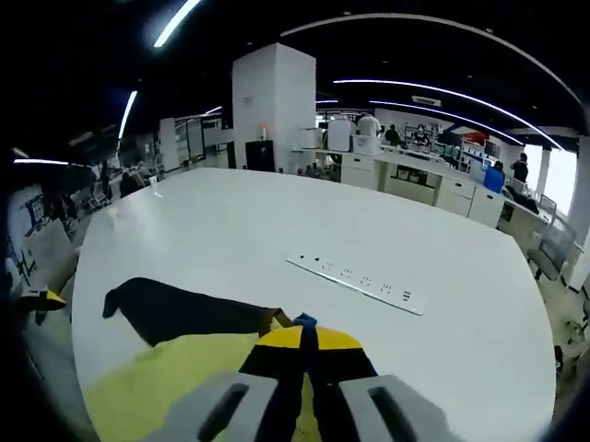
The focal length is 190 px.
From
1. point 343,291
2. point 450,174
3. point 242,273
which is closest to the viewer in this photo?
point 343,291

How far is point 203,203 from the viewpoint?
2.416 ft

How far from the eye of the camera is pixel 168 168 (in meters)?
4.537

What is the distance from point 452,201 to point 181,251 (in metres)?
2.224

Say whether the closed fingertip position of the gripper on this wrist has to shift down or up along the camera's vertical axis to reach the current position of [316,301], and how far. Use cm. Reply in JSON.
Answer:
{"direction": "down", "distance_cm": 5.4}

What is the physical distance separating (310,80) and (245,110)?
120.2 cm

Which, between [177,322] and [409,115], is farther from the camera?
[409,115]

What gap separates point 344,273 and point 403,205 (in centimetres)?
47.1

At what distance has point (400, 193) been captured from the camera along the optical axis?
3330mm

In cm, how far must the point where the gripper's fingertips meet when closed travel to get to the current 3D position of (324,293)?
21.2

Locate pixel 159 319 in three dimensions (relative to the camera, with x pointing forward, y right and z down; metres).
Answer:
(0.250, -0.254, 0.146)

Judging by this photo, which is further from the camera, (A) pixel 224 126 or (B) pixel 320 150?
(A) pixel 224 126

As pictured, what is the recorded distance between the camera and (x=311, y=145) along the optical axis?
2336 millimetres

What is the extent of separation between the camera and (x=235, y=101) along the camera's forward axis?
8.107 ft

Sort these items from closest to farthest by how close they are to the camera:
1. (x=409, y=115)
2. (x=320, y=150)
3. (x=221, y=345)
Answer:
(x=221, y=345)
(x=320, y=150)
(x=409, y=115)

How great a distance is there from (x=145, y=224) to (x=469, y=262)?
3.628 ft

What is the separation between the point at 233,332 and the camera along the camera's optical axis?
253 mm

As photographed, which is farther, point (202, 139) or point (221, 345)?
point (202, 139)

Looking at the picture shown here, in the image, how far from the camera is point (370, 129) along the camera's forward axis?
349.6 centimetres

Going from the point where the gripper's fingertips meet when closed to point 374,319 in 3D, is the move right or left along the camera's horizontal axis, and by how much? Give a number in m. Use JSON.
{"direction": "right", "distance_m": 0.102}

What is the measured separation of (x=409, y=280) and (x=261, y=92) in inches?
116.70

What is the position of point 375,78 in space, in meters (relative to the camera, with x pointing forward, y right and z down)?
(3.233, 1.681, -3.752)

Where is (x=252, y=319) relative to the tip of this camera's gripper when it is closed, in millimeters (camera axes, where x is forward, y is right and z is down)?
(149, -93, 73)

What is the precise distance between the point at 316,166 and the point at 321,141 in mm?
538

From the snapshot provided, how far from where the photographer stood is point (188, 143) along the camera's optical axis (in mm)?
4872

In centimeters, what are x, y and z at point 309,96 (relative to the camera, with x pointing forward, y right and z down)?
(259.8, 7.9, -232.7)

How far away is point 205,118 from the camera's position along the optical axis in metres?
4.919
